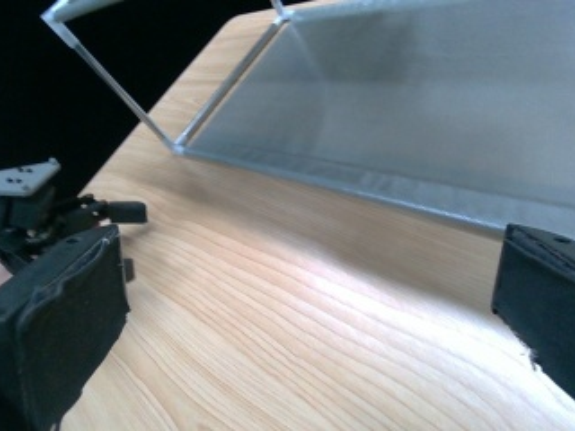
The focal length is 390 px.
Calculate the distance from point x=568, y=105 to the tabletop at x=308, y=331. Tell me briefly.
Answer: About 0.233m, straight-line.
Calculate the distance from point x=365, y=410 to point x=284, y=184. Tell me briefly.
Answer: About 0.205m, straight-line.
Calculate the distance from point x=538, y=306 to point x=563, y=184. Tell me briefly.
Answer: About 0.201m, straight-line.
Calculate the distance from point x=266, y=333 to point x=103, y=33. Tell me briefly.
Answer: About 0.830m, straight-line.
